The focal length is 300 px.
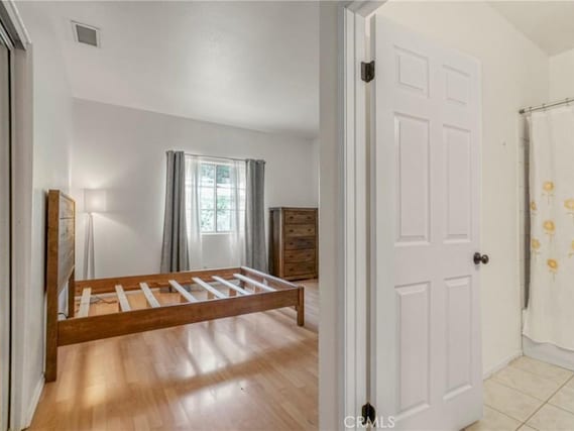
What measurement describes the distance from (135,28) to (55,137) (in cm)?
108

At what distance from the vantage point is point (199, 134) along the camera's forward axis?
15.6 feet

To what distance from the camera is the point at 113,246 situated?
4166 mm

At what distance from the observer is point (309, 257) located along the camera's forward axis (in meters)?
5.29

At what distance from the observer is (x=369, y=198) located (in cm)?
123

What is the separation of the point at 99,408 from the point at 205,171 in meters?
3.63

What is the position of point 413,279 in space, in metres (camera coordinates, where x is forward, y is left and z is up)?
(1.31, -0.57, -0.29)

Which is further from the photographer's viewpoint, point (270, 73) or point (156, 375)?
point (270, 73)

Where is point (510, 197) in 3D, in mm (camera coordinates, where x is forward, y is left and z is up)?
(2119, -1655, 134)

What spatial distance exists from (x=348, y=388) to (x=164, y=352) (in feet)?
5.90

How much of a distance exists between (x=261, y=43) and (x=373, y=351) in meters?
2.54

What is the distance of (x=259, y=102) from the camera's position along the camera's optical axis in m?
3.91

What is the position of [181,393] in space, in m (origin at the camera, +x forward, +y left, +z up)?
(1.85, 0.65, -1.10)

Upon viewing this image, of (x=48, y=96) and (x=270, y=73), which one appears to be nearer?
(x=48, y=96)

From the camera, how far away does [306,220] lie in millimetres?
5256

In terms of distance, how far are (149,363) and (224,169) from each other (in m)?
3.36

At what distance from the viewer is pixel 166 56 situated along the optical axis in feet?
9.19

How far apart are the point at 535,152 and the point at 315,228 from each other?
3551 mm

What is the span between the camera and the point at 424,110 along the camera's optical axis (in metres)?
1.36

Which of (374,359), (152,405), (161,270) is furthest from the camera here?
(161,270)

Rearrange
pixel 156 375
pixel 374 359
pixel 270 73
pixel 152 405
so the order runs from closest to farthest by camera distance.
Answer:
pixel 374 359 < pixel 152 405 < pixel 156 375 < pixel 270 73

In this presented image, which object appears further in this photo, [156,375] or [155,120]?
[155,120]

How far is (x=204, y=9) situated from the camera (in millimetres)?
2180
